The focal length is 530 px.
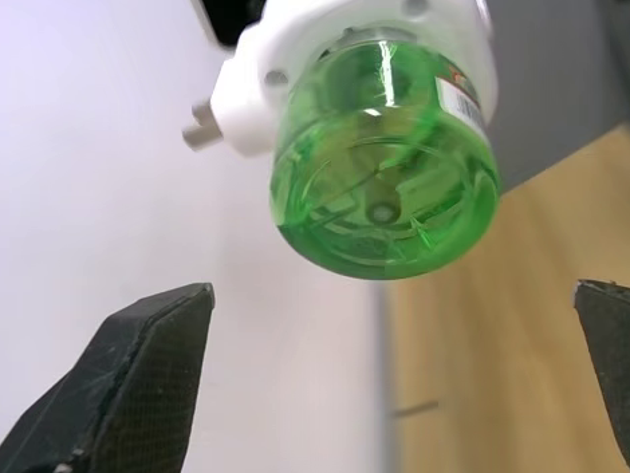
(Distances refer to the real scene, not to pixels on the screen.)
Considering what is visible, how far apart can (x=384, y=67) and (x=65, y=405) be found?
0.263 ft

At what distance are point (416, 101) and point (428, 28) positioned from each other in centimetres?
3.0

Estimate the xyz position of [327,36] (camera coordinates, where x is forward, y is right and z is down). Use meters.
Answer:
(0.121, 0.003, -0.045)

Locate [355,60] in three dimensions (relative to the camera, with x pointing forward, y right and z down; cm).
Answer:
(11.0, 0.8, -3.6)

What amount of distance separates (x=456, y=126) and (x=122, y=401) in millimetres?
70

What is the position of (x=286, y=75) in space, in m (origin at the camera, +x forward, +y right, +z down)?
(0.129, -0.007, -0.038)

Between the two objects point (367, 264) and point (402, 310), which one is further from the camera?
point (402, 310)

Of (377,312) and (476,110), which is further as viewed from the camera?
(377,312)

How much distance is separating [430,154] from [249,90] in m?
0.05

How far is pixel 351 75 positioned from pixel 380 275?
0.137 ft

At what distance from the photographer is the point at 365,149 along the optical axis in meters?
0.10

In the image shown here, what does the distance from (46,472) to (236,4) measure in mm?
179

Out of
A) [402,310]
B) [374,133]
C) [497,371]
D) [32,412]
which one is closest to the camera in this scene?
[32,412]

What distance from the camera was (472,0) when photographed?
0.12 meters

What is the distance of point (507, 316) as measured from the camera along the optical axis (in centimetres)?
42.4

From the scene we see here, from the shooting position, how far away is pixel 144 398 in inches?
2.77

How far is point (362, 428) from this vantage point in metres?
0.40

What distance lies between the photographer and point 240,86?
13.3 centimetres

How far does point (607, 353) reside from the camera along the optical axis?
88 millimetres

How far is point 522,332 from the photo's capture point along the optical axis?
40.2 cm

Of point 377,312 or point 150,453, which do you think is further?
point 377,312

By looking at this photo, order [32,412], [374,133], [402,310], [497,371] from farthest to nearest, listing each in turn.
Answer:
1. [402,310]
2. [497,371]
3. [374,133]
4. [32,412]

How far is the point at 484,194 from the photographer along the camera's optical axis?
0.336ft
